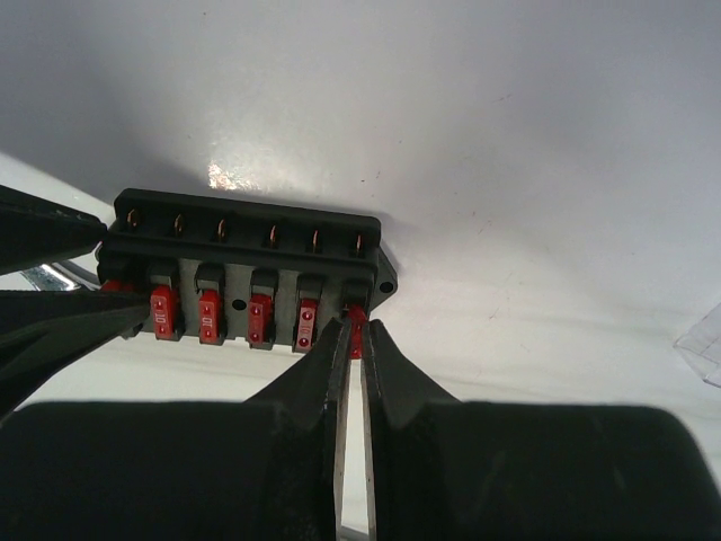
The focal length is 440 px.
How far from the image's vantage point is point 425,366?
0.699 feet

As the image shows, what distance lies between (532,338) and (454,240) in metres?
0.07

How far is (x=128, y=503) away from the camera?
29 millimetres

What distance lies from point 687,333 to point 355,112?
7.02 inches

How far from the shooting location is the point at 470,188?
6.08 inches

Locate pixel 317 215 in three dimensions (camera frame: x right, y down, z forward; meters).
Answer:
(-0.016, -0.020, 0.154)

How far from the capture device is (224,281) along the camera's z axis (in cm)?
14.3

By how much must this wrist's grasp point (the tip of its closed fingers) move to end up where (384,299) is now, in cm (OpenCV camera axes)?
(1.4, -0.8, 2.7)

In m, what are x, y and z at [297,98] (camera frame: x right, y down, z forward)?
(-0.020, -0.054, 0.136)

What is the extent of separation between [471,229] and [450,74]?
56mm

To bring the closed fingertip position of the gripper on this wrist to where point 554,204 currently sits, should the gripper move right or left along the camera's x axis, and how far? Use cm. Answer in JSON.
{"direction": "right", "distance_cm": 7.4}

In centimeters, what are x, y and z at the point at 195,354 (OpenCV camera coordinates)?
(-8.0, 3.9, 21.1)

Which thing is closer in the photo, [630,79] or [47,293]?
[47,293]

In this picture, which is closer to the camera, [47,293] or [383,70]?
[47,293]

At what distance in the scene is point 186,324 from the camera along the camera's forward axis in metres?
0.15

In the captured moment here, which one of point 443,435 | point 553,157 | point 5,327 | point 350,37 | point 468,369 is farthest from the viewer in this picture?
point 468,369

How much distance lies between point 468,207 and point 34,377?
14.6 centimetres

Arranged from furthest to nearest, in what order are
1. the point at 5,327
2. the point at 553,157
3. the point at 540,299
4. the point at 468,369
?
1. the point at 468,369
2. the point at 540,299
3. the point at 553,157
4. the point at 5,327

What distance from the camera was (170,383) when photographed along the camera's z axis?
0.740 ft

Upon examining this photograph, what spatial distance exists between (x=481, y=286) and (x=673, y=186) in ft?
0.25

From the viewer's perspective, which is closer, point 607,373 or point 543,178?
point 543,178

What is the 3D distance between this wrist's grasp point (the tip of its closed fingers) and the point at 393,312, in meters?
0.05

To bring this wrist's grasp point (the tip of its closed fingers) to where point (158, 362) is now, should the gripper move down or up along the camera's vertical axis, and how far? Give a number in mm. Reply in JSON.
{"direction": "down", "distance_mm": 26}

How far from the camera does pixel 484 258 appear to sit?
0.17 metres

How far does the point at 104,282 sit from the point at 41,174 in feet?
0.16

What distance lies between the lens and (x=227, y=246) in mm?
143

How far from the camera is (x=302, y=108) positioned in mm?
138
